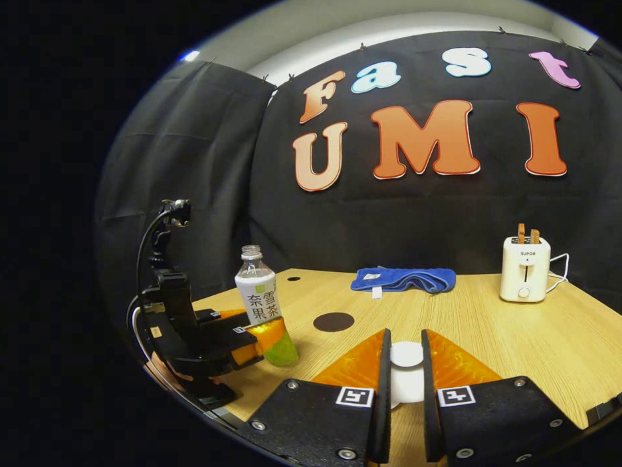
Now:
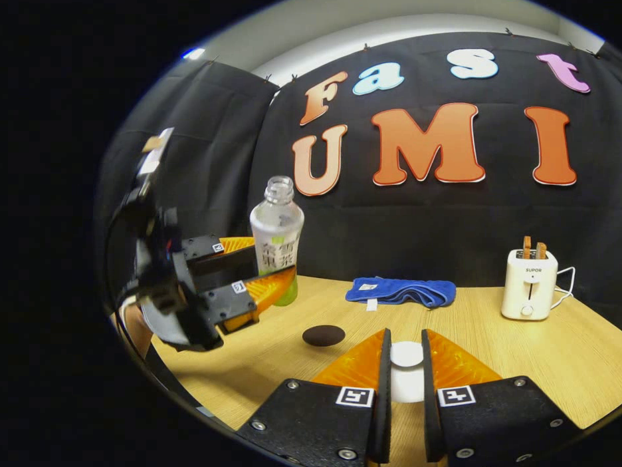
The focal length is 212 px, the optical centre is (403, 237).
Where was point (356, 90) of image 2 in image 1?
[354, 88]
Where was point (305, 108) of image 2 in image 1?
[304, 107]
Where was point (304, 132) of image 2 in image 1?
[303, 130]
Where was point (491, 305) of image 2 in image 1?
[490, 290]
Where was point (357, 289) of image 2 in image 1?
[361, 279]
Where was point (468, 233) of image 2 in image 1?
[466, 222]
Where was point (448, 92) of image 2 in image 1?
[444, 89]
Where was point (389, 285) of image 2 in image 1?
[392, 273]
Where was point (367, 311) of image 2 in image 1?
[373, 298]
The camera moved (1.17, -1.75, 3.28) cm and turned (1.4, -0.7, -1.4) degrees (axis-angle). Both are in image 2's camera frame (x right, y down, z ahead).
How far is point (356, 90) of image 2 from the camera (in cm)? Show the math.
Match in image 1: (354, 88)
Lens distortion: too large to triangulate
Depth ≈ 68.4 cm
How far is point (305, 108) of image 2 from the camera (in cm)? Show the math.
Match in image 1: (304, 107)
Lens distortion: too large to triangulate
Depth ≈ 78.9 cm
